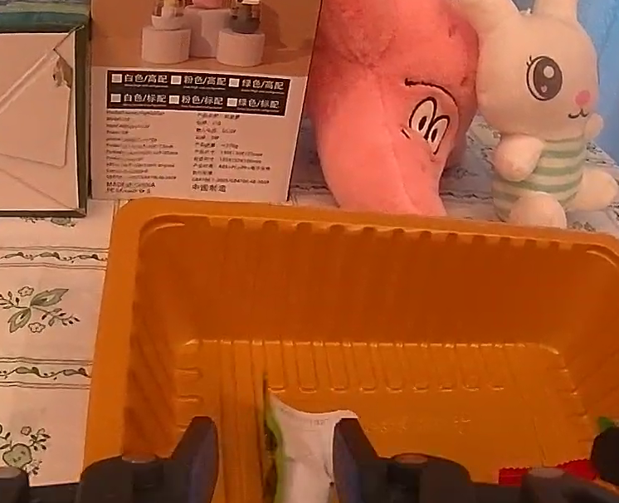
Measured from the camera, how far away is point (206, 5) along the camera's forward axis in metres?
0.330

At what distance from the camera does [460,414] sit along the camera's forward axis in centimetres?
29.5

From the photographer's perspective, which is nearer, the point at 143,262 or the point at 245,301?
the point at 143,262

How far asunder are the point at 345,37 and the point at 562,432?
267 millimetres

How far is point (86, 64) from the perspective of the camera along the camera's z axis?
0.326m

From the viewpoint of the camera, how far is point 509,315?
1.077 feet

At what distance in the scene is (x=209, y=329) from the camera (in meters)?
0.299

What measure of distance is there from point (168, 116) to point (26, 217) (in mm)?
109

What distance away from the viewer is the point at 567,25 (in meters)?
0.398

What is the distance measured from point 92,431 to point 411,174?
0.840ft

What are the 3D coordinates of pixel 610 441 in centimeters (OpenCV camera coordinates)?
(10.3, 6.3, 18.6)

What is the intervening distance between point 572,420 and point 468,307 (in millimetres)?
85

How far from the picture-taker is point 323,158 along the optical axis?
410 mm

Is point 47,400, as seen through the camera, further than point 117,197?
No

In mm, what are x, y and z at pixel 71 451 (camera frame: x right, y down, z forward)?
(-102, 86, 243)

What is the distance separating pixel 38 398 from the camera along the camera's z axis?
261 millimetres

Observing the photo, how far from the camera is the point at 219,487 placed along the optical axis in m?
0.243

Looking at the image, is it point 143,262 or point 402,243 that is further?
point 402,243

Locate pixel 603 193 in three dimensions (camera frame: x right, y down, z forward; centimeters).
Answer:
(23.2, -4.7, 44.9)

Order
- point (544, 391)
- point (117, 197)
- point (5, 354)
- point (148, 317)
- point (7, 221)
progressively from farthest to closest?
point (117, 197), point (7, 221), point (544, 391), point (5, 354), point (148, 317)

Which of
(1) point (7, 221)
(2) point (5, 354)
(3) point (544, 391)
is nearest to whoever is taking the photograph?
(2) point (5, 354)

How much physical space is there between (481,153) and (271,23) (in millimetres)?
257

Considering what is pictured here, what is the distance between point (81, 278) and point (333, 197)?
0.184 m
